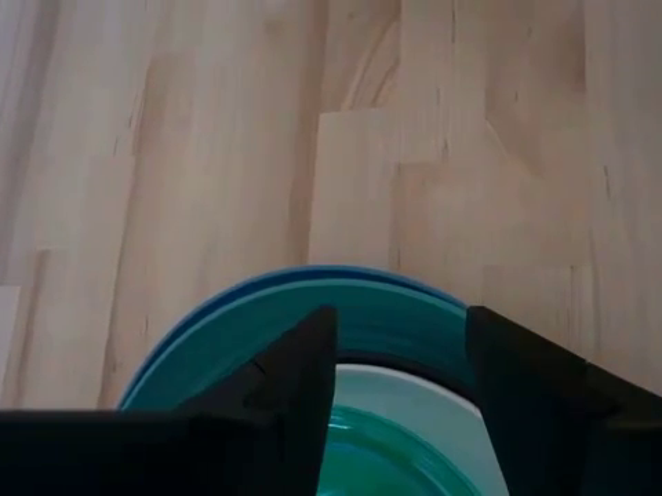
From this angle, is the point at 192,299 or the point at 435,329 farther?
the point at 192,299

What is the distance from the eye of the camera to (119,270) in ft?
0.987

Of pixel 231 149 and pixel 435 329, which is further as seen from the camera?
pixel 231 149

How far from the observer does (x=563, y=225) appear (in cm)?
19.4

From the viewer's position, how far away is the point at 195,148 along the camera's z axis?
0.966ft

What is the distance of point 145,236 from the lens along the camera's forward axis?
297 mm

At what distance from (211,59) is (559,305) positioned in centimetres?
26.1

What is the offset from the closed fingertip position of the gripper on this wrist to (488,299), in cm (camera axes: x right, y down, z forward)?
(5.4, 0.4, 9.3)

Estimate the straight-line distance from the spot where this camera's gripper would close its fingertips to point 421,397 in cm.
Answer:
7.6

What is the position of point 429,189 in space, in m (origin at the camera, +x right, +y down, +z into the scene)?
(0.050, -0.030, 0.223)

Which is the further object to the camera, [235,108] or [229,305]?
[235,108]

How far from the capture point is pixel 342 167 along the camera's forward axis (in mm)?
247

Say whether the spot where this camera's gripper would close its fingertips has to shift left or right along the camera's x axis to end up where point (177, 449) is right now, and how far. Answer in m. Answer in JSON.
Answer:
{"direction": "left", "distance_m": 0.031}

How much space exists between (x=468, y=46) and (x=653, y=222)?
0.126 metres

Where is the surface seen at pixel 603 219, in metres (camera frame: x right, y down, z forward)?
(0.120, -0.013, 0.187)

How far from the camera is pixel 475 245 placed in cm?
20.9

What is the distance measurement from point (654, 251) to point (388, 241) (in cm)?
11.8

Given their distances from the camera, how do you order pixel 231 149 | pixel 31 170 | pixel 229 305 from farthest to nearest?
1. pixel 31 170
2. pixel 231 149
3. pixel 229 305

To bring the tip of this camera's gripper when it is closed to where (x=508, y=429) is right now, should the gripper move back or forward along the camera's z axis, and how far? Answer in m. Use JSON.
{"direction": "back", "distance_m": 0.029}

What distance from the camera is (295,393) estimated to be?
0.215 ft

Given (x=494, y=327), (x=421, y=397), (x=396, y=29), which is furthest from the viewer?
(x=396, y=29)

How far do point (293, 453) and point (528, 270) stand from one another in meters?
0.163

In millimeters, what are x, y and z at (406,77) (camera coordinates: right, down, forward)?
(41, -93, 241)

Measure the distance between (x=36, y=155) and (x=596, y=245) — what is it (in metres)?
0.392

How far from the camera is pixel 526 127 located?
20.9 centimetres

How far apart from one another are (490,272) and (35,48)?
0.414 m

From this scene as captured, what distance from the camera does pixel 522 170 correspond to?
0.676 ft
